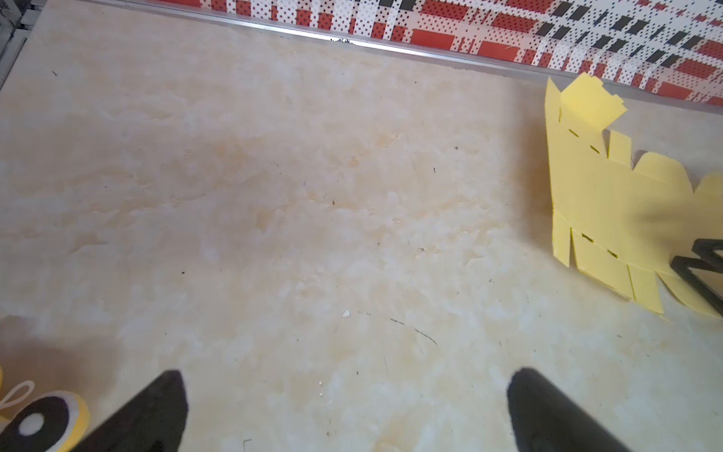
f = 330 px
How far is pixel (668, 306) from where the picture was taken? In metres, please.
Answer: About 0.408 metres from the camera.
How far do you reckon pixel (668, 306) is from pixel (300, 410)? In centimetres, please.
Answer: They're about 42.4 centimetres apart.
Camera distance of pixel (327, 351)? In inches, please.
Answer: 11.4 inches, roughly.
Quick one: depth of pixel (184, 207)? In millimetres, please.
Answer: Estimated at 299 millimetres.
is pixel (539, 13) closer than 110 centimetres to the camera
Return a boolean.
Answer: True
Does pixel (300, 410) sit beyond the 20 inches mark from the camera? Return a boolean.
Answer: False
